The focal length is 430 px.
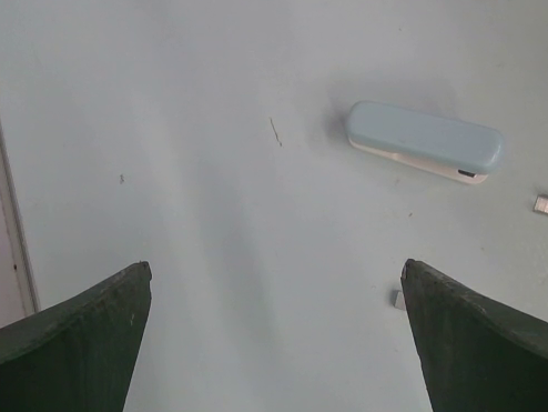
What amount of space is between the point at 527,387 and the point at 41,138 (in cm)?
42.5

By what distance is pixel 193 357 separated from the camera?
1.153 ft

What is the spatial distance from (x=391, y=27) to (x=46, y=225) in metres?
0.342

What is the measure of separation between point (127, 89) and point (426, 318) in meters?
0.347

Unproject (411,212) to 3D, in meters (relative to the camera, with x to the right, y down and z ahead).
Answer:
(0.105, 0.005, 0.329)

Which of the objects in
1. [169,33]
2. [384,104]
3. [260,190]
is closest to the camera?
[384,104]

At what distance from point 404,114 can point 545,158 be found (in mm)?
115

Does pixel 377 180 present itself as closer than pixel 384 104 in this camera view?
No

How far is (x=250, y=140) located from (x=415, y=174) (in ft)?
0.444

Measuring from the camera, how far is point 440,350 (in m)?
0.110

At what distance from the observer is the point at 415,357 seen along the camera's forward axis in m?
0.319

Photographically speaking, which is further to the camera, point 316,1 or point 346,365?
point 316,1

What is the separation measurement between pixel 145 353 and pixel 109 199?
0.443 feet

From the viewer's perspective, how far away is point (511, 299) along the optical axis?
310mm

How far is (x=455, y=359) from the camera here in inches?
4.00

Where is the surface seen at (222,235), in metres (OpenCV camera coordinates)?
(-0.042, 0.025, 0.357)

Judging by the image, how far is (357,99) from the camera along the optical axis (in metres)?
0.346

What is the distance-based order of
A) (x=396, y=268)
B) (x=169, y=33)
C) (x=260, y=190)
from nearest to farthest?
(x=396, y=268)
(x=260, y=190)
(x=169, y=33)

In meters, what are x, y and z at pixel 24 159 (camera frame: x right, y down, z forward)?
(-0.229, -0.043, 0.400)

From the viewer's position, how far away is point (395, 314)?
0.325 m

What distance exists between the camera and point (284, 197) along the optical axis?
1.149 ft

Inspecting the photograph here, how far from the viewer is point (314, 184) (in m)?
0.346

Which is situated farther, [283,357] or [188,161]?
[188,161]
